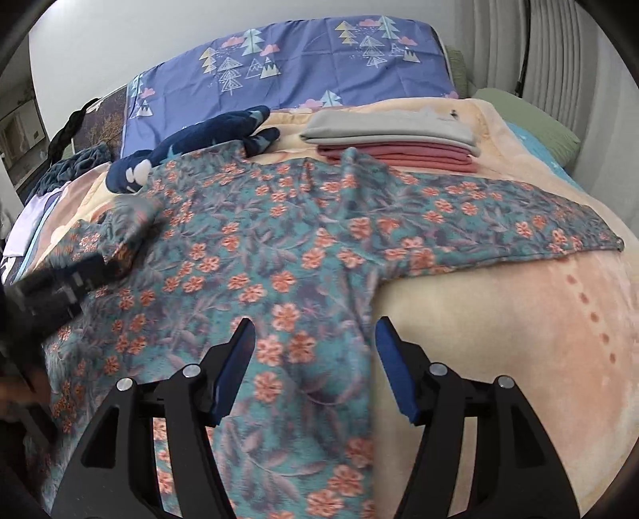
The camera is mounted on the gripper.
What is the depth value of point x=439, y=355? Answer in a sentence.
The camera's distance to point x=439, y=355 comes out to 11.0 cm.
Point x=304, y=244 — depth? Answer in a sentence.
The depth of point x=304, y=244 is 17.7 cm.
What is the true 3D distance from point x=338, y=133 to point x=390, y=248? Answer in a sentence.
In the real scene, point x=338, y=133 and point x=390, y=248 are separated by 15.0 cm, point to point.
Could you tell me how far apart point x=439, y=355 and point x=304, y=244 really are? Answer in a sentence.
The real-world distance between point x=439, y=355 and point x=304, y=244 is approximately 11.7 cm.
